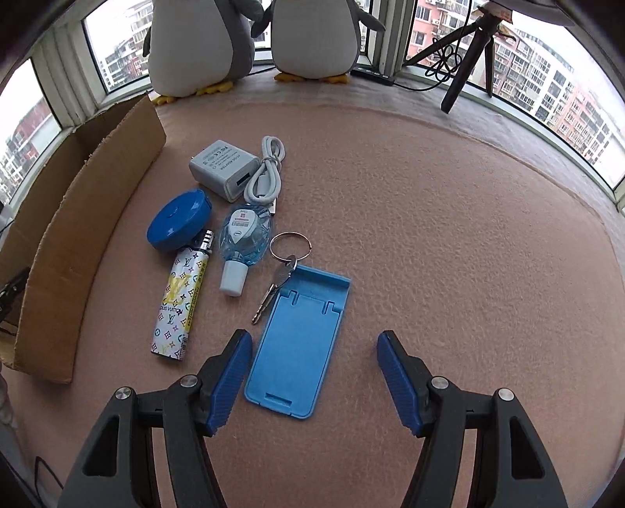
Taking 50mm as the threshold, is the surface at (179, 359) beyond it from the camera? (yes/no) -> yes
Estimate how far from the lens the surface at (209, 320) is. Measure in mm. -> 126mm
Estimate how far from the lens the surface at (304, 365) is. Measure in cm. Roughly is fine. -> 11cm
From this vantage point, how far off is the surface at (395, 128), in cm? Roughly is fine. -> 21cm
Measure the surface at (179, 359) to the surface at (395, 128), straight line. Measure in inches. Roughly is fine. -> 11in
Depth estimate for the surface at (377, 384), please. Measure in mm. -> 113mm
